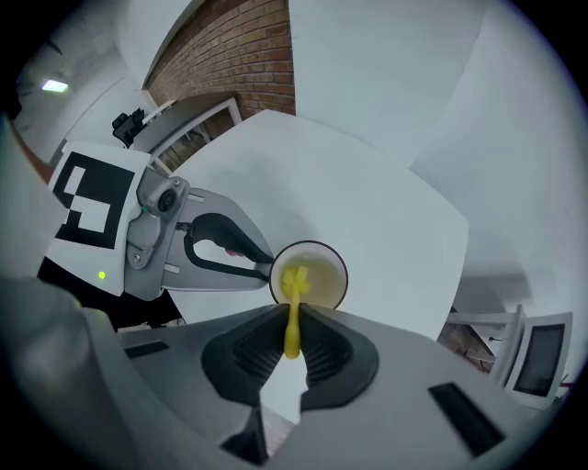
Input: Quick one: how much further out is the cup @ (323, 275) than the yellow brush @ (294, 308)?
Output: 3.0 centimetres.
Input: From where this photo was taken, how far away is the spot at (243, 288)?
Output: 12.4 centimetres.
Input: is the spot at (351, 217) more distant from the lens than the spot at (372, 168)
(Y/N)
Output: N.
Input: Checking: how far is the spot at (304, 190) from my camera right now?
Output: 27.8 centimetres.
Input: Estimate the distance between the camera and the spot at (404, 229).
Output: 23.3 centimetres.
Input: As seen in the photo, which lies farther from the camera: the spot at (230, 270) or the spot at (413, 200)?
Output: The spot at (413, 200).
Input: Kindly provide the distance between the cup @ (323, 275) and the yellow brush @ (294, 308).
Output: 4.8 centimetres.
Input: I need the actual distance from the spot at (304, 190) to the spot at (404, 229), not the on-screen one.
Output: 21.7 centimetres.
